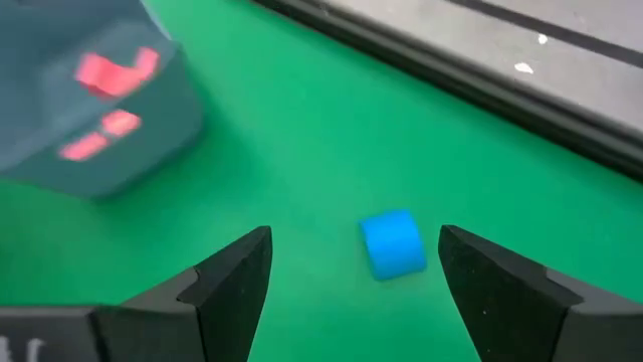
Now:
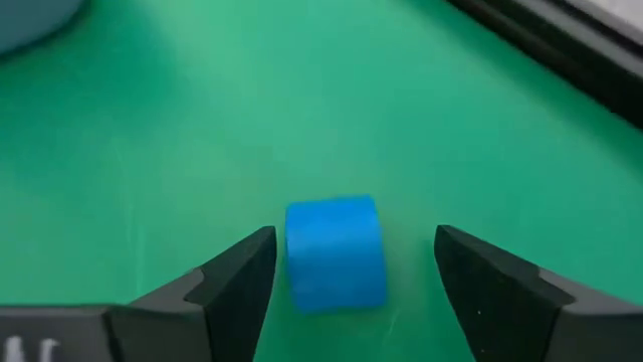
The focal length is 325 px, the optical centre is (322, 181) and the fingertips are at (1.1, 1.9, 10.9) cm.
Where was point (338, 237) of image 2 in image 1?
[393, 235]
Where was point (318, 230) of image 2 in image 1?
[381, 233]
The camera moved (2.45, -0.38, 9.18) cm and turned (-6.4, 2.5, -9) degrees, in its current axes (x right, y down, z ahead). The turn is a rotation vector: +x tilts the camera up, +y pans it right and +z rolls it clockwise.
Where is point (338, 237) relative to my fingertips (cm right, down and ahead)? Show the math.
In image 1: (393, 235)
Lens distortion: small
Without the rotation = (393, 235) rotated by (6.4, -2.5, 9) degrees = (371, 207)
Parallax in x = 371 - 338 = 33 px
Pixels from centre = 371 - 322 = 49 px
Depth = (focal length * move right - pixels from centre * move ahead) / parallax = (325 * 2.45 - 49 * 9.18) / 33 = (796.25 - 449.82) / 33 = 346.43 / 33 = 10.5 cm
Right of the camera = (x - centre x) * depth / focal length = (338 - 322) * 10.5 / 325 = 0.5 cm
Down from the camera = (y - centre y) * depth / focal length = (237 - 181) * 10.5 / 325 = 1.8 cm
Offset = (right, down, depth) - fingertips = (0.5, 1.8, 10.5) - (1.1, 1.9, 10.9) = (-0.6, -0.1, -0.4) cm
Would closing now pinch that exact spot? yes
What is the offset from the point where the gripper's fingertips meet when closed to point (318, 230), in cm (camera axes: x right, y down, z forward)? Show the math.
In image 1: (381, 233)
Lens distortion: small
Without the rotation = (381, 233) rotated by (6.4, -2.5, 9) degrees = (360, 203)
Parallax in x = 360 - 318 = 42 px
Pixels from centre = 360 - 322 = 38 px
Depth = (focal length * move right - pixels from centre * move ahead) / parallax = (325 * 2.45 - 38 * 9.18) / 42 = (796.25 - 348.84) / 42 = 447.41 / 42 = 10.7 cm
Right of the camera = (x - centre x) * depth / focal length = (318 - 322) * 10.7 / 325 = -0.1 cm
Down from the camera = (y - centre y) * depth / focal length = (230 - 181) * 10.7 / 325 = 1.6 cm
Offset = (right, down, depth) - fingertips = (-0.1, 1.6, 10.7) - (1.1, 1.9, 10.9) = (-1.2, -0.3, -0.2) cm
Would closing now pinch that exact spot? yes
